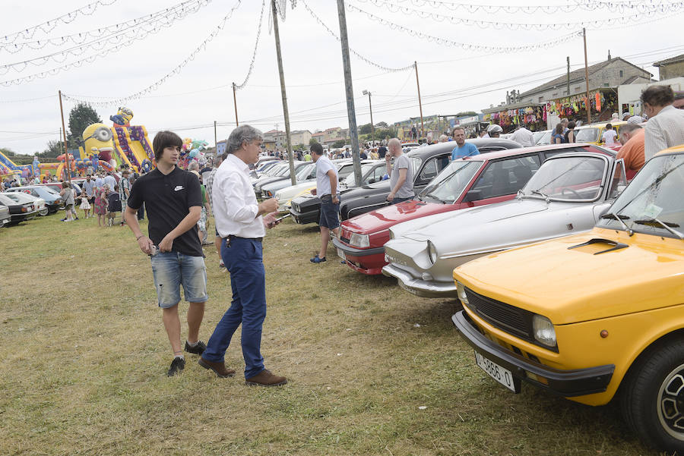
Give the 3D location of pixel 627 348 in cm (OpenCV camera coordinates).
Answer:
(141, 60, 258)

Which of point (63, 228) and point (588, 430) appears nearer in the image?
point (588, 430)

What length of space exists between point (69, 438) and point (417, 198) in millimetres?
5169

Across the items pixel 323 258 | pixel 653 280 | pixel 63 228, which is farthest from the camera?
pixel 63 228

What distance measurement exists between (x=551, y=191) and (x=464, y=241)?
122 cm

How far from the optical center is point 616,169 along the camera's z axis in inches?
193

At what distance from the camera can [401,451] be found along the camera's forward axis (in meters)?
3.14

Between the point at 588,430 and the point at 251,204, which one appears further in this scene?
the point at 251,204

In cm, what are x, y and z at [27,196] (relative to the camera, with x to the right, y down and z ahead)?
(-1490, -148, 2475)

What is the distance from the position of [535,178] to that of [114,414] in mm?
4700

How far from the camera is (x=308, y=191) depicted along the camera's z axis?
12.9 meters

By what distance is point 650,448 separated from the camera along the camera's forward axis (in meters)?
2.76

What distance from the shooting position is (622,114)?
34.7 meters

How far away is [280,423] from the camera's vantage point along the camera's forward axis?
370cm

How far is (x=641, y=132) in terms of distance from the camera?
538 centimetres

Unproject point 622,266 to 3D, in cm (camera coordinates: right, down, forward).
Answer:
(149, 21, 277)

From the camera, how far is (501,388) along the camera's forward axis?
382 cm

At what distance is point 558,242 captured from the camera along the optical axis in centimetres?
359

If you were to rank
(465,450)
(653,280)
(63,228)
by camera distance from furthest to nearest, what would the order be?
(63,228), (465,450), (653,280)

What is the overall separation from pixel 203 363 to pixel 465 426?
7.76 ft

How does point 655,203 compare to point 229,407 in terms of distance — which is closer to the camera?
point 655,203

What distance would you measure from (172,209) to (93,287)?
577 centimetres

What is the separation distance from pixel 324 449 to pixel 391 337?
2.02 meters
